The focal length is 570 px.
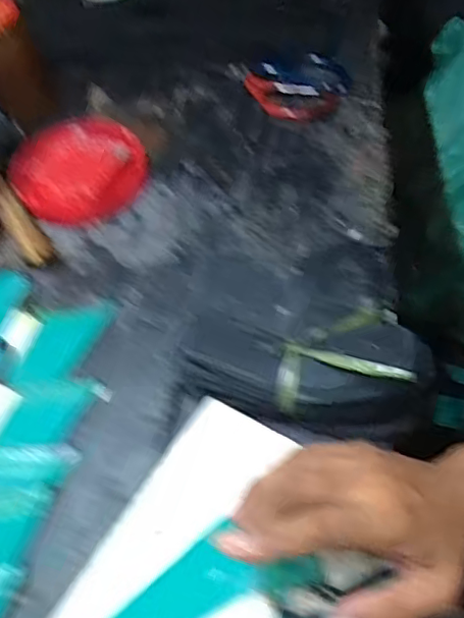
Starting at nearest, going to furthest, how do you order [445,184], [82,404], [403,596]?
1. [403,596]
2. [82,404]
3. [445,184]

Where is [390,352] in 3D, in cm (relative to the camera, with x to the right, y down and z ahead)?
(10.4, 2.8, 37.3)

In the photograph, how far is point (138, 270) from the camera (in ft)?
1.593

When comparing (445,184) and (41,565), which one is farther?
(445,184)

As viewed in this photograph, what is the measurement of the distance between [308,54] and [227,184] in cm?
21.5

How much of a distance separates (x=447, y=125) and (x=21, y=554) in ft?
2.876

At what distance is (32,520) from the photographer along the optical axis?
37.3cm

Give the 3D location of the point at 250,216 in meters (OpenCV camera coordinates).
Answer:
(0.017, -0.084, 0.507)

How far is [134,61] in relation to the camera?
689mm

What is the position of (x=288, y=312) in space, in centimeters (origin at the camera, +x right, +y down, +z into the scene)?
(4.4, 0.2, 44.1)

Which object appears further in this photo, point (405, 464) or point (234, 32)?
point (234, 32)

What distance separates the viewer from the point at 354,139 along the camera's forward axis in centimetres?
54.6

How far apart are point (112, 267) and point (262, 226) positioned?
0.134m

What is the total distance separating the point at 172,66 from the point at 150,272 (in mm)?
301

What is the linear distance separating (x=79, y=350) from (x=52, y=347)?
0.021m

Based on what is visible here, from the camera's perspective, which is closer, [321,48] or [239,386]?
[239,386]

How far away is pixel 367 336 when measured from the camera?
383 mm

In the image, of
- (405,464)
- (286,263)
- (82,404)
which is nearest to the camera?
(405,464)

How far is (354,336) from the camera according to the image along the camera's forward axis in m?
0.387

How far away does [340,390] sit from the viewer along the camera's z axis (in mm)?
361

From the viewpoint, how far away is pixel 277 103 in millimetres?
590

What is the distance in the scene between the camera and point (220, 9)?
68.4 centimetres

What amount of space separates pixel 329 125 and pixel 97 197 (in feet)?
0.785
